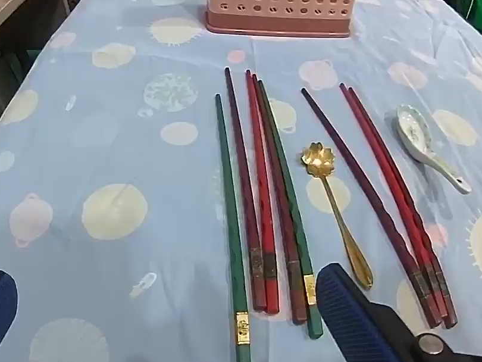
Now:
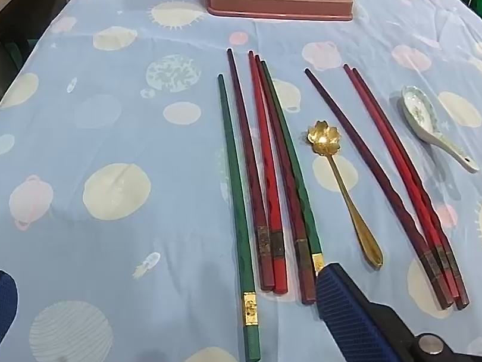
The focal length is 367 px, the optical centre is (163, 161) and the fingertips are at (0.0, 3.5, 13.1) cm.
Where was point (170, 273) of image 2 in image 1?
[165, 293]
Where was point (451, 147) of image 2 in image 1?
[444, 168]
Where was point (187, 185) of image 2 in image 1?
[182, 206]
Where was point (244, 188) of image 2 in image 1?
[239, 209]
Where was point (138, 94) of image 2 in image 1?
[136, 113]
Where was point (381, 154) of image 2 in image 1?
[374, 175]
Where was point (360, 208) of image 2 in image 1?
[352, 229]
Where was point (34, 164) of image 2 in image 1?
[34, 182]
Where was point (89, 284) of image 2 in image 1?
[87, 302]
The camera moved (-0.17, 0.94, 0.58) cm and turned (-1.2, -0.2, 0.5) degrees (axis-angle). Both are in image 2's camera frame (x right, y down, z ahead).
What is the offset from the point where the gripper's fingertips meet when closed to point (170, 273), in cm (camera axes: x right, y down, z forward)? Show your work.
Same point in image 1: (165, 293)
Lens distortion: too large to triangulate
Depth ≈ 20.6 cm
Right of the camera ≈ 0.4 cm
Down from the camera ≈ 6.5 cm
From the fingertips = (right, down, depth) − fingertips = (0.4, 6.5, 20.6) − (0.0, 3.5, 13.1) = (0.4, 3.0, 7.5) cm
Between the fingers? no
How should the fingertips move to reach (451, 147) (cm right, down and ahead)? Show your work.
Same point in image 1: (444, 168)
Lens distortion: too large to triangulate
Depth ≈ 22.0 cm
Right of the camera ≈ 22.3 cm
Down from the camera ≈ -1.1 cm
From the fingertips = (right, down, depth) − fingertips = (22.3, -1.1, 22.0) − (0.0, 3.5, 13.1) = (22.3, -4.6, 8.9) cm
Between the fingers? no
